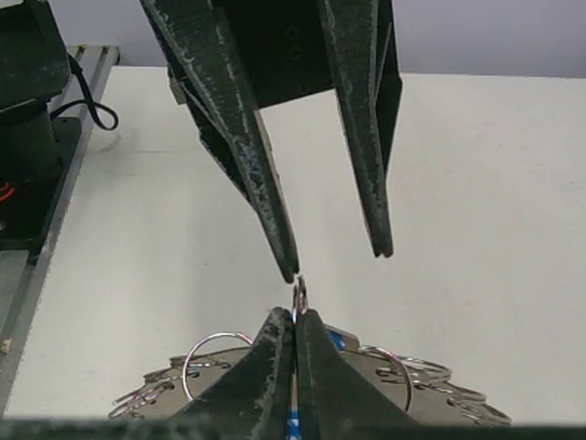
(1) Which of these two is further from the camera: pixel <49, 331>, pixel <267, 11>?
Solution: pixel <49, 331>
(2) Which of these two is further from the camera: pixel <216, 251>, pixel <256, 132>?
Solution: pixel <216, 251>
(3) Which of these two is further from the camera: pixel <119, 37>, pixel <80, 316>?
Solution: pixel <119, 37>
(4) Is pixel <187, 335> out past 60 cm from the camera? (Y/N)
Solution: N
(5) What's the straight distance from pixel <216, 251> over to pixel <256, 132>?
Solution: approximately 30.4 cm
